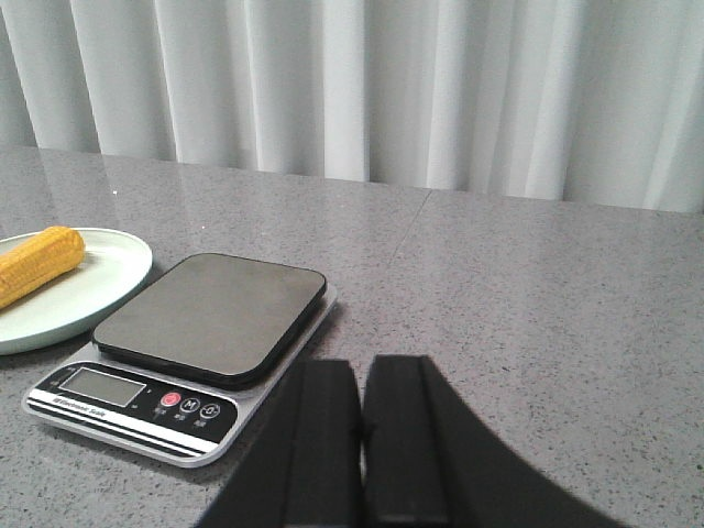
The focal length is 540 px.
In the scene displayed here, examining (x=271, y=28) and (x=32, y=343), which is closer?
(x=32, y=343)

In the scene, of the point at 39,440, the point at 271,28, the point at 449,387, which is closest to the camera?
the point at 449,387

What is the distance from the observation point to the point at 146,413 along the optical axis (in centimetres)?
33.8

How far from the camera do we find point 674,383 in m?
0.387

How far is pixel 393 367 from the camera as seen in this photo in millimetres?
106

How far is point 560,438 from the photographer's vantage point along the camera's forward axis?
34.4 cm

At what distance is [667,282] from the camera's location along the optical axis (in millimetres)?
510

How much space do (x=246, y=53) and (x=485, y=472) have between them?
0.767 metres

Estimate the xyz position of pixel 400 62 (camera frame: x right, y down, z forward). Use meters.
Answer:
(0.067, -0.244, 0.703)

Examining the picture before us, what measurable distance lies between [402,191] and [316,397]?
0.650 meters

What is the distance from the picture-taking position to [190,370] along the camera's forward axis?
35.7cm

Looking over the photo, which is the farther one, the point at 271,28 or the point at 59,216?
the point at 271,28

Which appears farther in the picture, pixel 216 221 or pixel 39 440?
pixel 216 221

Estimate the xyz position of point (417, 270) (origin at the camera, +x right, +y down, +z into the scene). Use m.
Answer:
(0.068, 0.019, 0.535)

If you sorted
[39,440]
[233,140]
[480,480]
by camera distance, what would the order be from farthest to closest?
[233,140], [39,440], [480,480]

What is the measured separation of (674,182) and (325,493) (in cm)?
70.5

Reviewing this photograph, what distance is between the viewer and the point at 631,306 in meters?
0.475

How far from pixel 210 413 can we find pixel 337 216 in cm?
35.7

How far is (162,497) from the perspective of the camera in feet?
1.014

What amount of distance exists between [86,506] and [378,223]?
16.38 inches

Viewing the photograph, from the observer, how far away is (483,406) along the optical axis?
1.211 ft

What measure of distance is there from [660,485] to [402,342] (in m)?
0.191

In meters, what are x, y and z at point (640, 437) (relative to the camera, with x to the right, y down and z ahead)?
(0.184, 0.117, 0.344)
